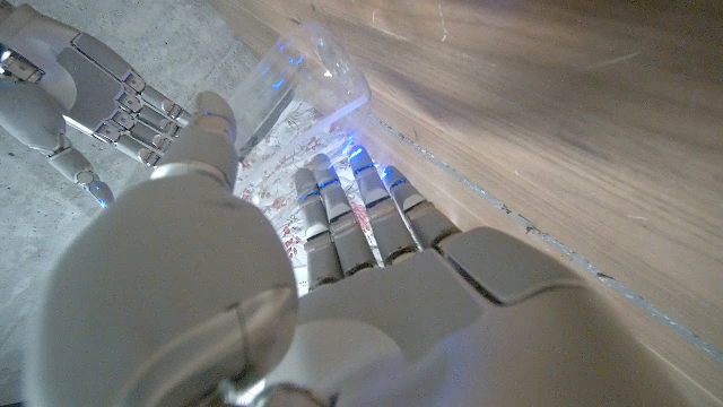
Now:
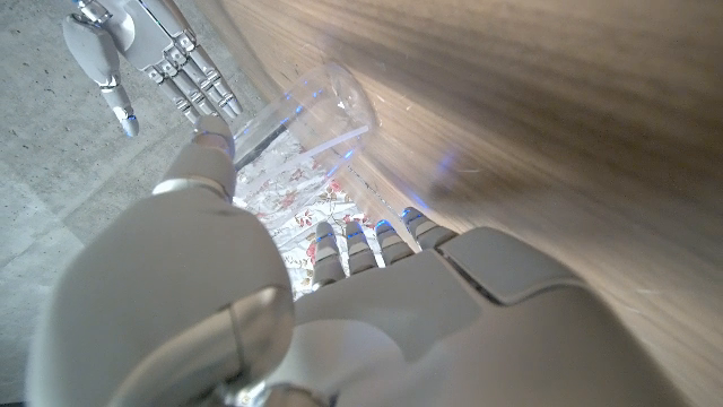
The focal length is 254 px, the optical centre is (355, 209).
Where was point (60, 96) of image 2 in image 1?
hidden
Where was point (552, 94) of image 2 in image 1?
out of view
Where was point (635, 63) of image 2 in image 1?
out of view
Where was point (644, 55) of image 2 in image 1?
out of view
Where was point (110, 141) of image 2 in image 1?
hidden
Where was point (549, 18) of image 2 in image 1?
out of view
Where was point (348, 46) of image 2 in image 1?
out of view
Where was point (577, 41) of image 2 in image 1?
out of view
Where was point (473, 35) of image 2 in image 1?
out of view
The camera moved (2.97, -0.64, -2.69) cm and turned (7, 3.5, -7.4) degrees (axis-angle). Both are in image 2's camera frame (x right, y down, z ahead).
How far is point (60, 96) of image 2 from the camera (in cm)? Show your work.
Match in image 1: hidden, so can't triangulate
Estimated depth ~ 64.7 cm
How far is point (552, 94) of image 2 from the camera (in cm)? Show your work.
Match in image 1: out of view, so can't triangulate
Estimated depth ~ 6.5 cm
